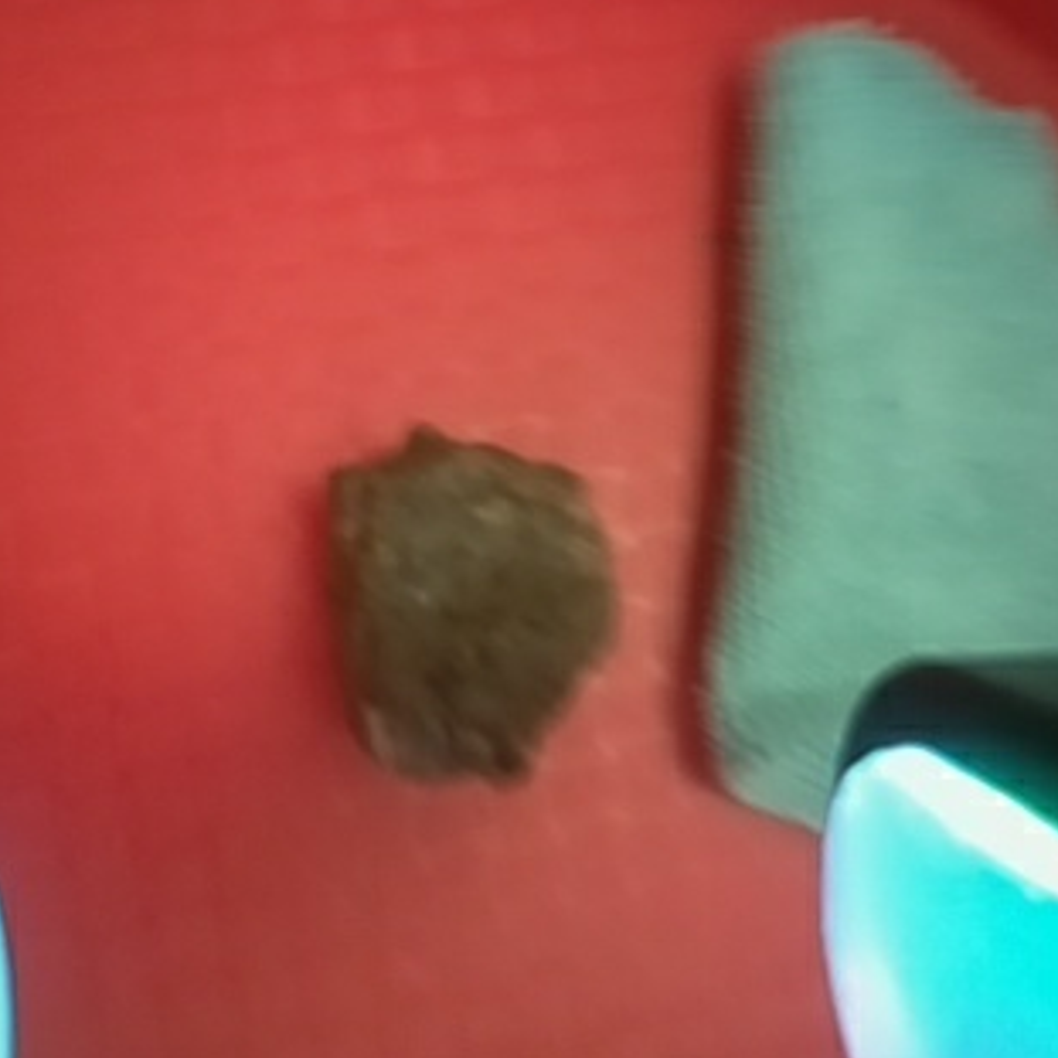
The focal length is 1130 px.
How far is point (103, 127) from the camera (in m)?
0.132
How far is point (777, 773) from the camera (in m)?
0.125
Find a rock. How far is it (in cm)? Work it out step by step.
Pixel: (471, 603)
Edge pixels: (472, 443), (472, 780)
Size in pixels = 780 - 443 = 337 px
Physical size ≈ 3.7 cm
Depth = focal length · physical size / size in pixels = 1130 · 3.7 / 337 = 12.4 cm
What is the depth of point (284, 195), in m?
0.134
